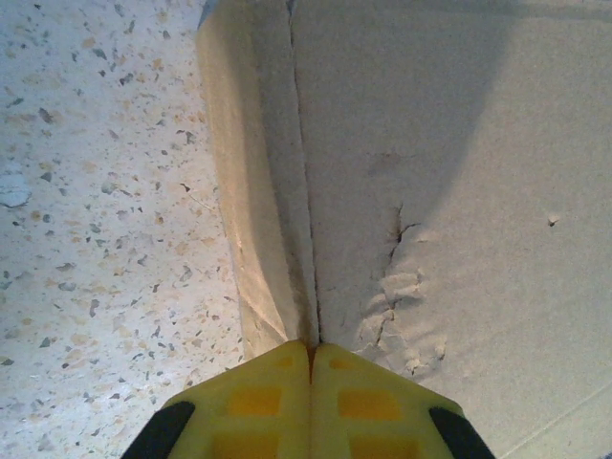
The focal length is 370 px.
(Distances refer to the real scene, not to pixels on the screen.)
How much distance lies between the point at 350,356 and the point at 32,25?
10.6cm

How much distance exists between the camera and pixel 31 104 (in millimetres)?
89

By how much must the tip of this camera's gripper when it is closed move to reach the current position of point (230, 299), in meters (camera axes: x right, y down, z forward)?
(-0.028, -0.009, 0.038)

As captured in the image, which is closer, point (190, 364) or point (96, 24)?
point (96, 24)

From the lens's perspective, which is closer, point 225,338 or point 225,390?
point 225,390

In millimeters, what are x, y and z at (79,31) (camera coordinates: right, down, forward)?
(-57, -50, 93)

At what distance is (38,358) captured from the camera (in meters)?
0.098

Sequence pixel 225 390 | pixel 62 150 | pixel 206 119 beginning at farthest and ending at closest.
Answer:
pixel 206 119 > pixel 62 150 > pixel 225 390

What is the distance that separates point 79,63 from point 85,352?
78mm

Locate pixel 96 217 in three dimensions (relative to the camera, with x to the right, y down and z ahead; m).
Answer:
(-0.057, -0.003, 0.101)

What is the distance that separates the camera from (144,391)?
0.116 m

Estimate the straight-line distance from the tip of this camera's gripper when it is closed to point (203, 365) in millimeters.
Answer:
52

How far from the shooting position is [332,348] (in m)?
0.086

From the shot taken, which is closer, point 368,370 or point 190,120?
point 368,370

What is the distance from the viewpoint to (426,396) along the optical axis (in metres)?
0.065

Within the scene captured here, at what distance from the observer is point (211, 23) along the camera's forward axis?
0.329 feet

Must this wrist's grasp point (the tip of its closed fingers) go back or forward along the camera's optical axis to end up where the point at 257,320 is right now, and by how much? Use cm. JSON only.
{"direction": "forward", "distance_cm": 2.8}

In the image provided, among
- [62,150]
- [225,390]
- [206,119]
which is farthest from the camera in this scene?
[206,119]

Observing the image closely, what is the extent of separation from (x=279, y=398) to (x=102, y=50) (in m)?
0.096

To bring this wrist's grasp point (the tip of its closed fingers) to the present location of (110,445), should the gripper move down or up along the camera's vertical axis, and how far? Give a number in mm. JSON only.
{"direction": "down", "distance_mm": 32}

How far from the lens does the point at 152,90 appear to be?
0.105 m

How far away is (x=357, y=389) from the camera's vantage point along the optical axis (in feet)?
0.229

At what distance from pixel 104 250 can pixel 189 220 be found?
0.084 feet

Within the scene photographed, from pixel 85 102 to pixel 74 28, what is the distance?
18 millimetres

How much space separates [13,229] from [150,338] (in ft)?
0.157

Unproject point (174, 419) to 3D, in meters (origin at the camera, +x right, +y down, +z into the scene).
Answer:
(-0.021, 0.030, 0.058)

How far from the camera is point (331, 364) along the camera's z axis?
78mm
